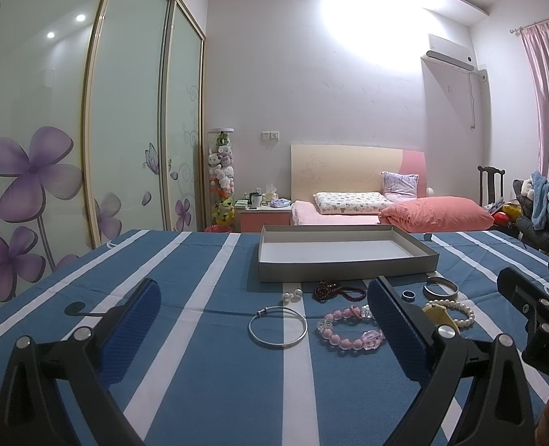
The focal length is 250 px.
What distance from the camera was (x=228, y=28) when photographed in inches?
78.91

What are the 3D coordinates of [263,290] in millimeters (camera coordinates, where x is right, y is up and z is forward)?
(-16, -100, 359)

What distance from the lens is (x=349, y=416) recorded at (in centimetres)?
15.3

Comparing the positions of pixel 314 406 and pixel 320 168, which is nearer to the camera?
pixel 314 406

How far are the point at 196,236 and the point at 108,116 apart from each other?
0.835 meters

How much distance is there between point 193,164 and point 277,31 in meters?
1.643

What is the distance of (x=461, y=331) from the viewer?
22.3 cm

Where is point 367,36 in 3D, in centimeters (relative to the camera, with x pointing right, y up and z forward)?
(102.8, 199.1, 199.1)

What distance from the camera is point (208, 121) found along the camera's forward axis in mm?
2265

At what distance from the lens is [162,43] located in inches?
49.83

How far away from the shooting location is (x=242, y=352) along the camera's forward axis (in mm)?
234

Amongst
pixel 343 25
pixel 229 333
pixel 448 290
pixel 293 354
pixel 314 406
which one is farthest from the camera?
pixel 343 25

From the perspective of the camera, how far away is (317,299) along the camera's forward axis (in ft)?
1.095

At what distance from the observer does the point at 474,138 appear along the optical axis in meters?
2.224

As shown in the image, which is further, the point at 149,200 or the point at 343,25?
the point at 343,25

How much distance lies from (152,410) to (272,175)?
2335 millimetres

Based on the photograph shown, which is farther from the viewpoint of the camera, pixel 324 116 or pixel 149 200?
pixel 324 116

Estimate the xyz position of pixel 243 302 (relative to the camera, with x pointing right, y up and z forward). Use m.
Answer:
(-0.041, -0.109, 0.326)

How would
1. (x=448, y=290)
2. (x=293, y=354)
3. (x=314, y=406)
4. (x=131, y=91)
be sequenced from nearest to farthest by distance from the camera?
(x=314, y=406), (x=293, y=354), (x=448, y=290), (x=131, y=91)

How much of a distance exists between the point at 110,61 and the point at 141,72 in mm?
337

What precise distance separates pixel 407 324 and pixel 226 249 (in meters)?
0.470

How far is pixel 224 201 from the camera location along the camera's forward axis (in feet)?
7.380

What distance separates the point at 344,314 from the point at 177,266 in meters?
0.296
